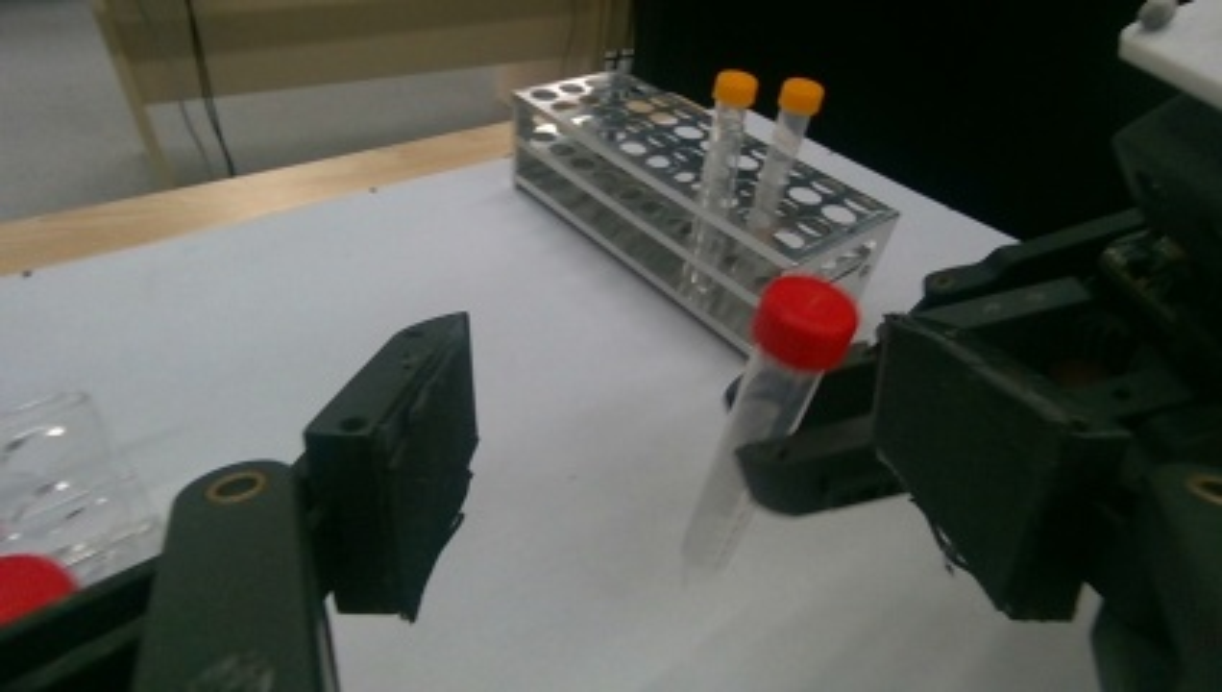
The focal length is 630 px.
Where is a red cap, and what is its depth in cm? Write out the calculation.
Pixel: (802, 327)
Edges: (762, 302), (849, 345)
Apparent size = √((849 − 762)² + (345 − 302)²) = 97 px
Actual size ≈ 2.0 cm
Distance = focal length × actual size ÷ apparent size = 630 × 2.0 ÷ 97 = 13.0 cm
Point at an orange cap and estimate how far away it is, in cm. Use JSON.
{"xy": [736, 87], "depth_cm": 32.1}
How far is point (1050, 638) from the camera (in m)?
0.248
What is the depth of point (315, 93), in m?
2.177
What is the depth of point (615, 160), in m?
0.372
